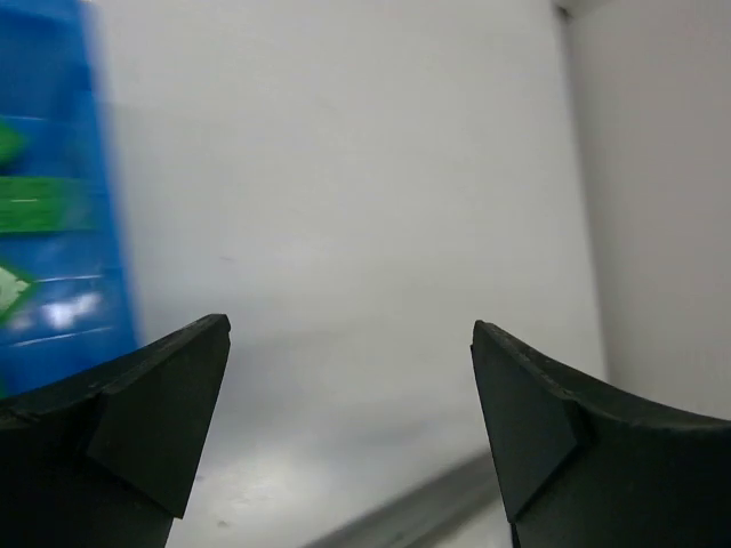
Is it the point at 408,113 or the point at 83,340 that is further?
the point at 408,113

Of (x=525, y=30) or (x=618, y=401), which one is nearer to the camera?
(x=618, y=401)

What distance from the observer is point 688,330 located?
0.722 metres

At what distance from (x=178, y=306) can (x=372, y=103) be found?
11.68 inches

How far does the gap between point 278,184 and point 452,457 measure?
0.350 metres

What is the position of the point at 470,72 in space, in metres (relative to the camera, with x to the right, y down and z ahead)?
(0.143, -0.282, 0.612)

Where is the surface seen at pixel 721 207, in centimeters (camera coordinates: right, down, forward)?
(54.3, -10.8, 67.7)

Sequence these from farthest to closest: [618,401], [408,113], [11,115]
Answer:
[408,113], [11,115], [618,401]

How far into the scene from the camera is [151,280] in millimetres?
313

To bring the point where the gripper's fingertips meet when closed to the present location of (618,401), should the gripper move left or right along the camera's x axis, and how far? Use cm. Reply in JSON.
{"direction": "right", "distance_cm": 5.1}

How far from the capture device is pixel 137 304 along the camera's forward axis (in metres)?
0.306

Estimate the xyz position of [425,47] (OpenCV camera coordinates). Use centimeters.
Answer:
(7.4, -28.6, 55.2)

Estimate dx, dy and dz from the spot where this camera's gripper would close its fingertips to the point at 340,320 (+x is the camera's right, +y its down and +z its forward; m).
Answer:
(-0.017, 0.023, 0.270)

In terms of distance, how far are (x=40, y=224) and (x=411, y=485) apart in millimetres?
394

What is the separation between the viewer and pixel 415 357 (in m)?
0.478

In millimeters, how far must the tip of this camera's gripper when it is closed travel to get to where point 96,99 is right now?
162

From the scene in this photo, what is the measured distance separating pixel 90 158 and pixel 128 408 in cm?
15.6

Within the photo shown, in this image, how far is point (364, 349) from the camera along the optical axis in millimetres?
434

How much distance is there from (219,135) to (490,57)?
46.9 cm

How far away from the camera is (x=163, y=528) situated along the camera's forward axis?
10.5 centimetres

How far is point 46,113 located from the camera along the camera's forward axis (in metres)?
0.250

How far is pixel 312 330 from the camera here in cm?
39.7

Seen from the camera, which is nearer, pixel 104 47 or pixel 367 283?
pixel 104 47

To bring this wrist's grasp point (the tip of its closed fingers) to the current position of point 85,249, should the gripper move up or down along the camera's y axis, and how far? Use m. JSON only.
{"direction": "up", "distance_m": 0.035}

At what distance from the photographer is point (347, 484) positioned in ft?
1.326

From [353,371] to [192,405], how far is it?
0.308 meters

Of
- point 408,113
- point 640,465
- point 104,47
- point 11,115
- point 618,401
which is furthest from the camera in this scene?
point 408,113
